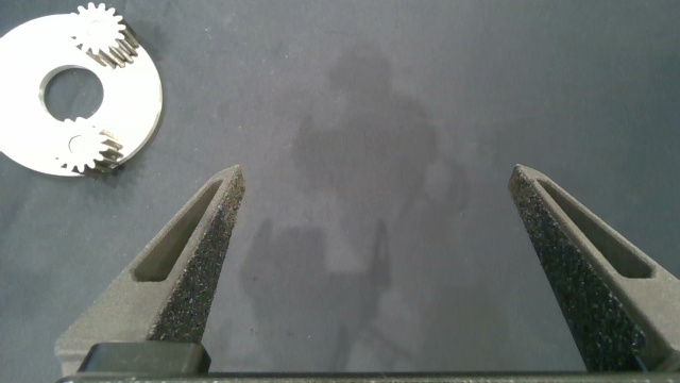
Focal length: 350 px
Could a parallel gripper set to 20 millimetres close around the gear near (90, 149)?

no

